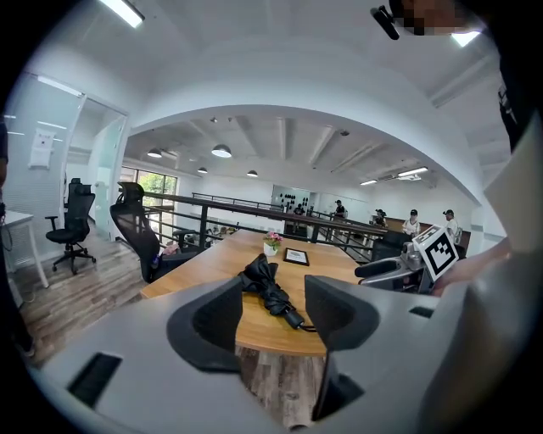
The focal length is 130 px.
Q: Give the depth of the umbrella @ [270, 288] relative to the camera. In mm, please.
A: 376
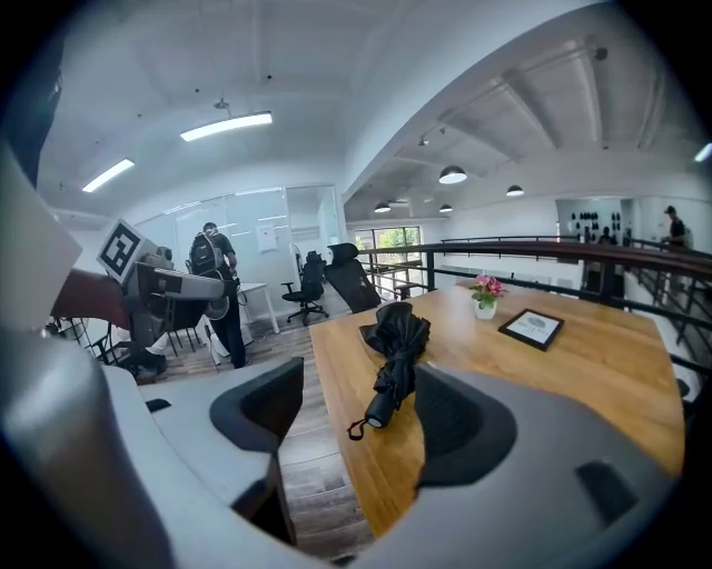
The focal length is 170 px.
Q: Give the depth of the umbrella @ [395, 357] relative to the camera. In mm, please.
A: 327
